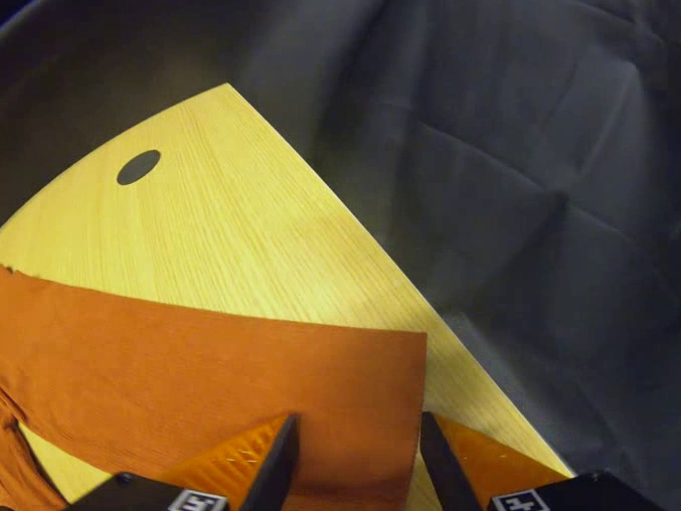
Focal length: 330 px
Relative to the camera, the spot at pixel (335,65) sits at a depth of 40.3 cm.
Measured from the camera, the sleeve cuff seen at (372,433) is 11.2 cm away.
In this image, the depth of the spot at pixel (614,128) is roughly 27.3 cm.
